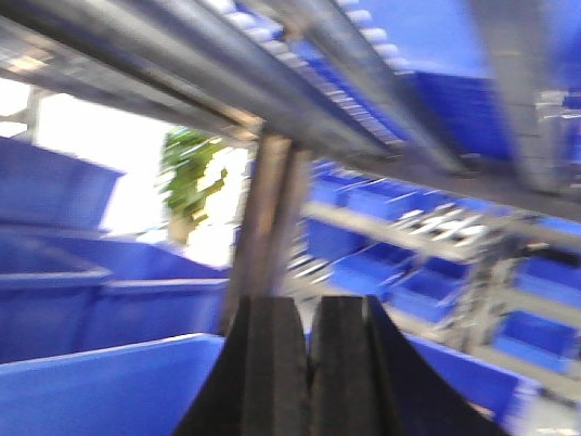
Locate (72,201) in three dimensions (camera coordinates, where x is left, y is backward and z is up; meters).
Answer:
(0.526, -1.318, 0.042)

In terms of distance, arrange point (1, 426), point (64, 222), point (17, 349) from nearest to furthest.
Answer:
1. point (1, 426)
2. point (17, 349)
3. point (64, 222)

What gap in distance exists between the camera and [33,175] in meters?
1.218

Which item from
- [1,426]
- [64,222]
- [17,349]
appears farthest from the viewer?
[64,222]

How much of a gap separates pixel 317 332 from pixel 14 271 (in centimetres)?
91.3

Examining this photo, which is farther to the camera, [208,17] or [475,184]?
[475,184]

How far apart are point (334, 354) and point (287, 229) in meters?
0.884

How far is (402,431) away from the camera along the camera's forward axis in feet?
0.256

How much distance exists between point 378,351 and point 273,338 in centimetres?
2.0

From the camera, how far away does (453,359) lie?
983 millimetres

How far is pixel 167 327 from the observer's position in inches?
38.51

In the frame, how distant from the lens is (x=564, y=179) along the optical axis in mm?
859

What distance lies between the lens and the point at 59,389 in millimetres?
516

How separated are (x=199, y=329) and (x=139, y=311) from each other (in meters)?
0.193

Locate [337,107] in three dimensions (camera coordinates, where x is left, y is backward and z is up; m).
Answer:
(-0.067, -0.753, 0.156)

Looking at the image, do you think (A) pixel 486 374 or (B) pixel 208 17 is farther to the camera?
(A) pixel 486 374

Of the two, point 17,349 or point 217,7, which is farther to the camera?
point 17,349

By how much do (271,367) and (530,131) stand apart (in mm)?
476

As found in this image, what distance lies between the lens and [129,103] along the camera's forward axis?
1.292 m

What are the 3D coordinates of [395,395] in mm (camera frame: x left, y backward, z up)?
(-16, -85, -28)

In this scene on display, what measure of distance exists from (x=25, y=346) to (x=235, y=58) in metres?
0.491

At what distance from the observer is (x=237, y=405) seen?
0.288 ft

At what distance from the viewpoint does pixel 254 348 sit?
10.2cm
